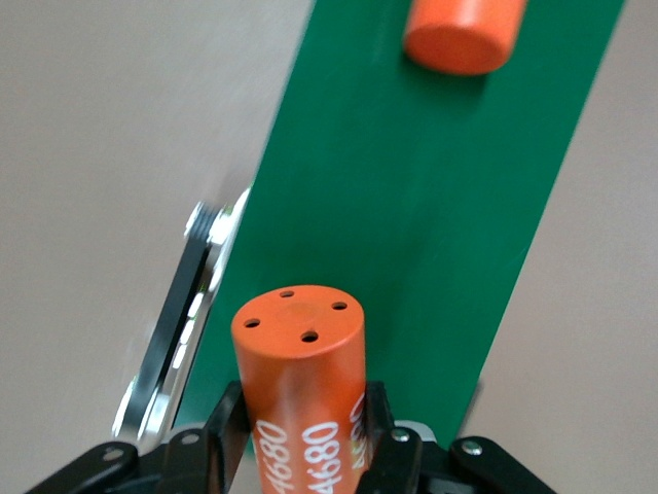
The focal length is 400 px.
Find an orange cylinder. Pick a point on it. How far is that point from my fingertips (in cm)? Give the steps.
Where the fingertips would meet: at (307, 402), depth: about 16.4 cm
Orange cylinder: at (304, 386), depth: about 12.7 cm
Ahead = object depth - fingertip depth = 12.7 - 16.4 = -3.7 cm
Right of the fingertips: about 0.2 cm
Down from the fingertips: about -1.9 cm
Total distance = sqrt(ahead^2 + right^2 + down^2) = sqrt((-3.7)^2 + 0.2^2 + (-1.9)^2) = 4.2 cm
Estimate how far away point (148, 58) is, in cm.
24.2
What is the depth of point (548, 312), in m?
0.297
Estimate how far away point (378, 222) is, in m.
0.201
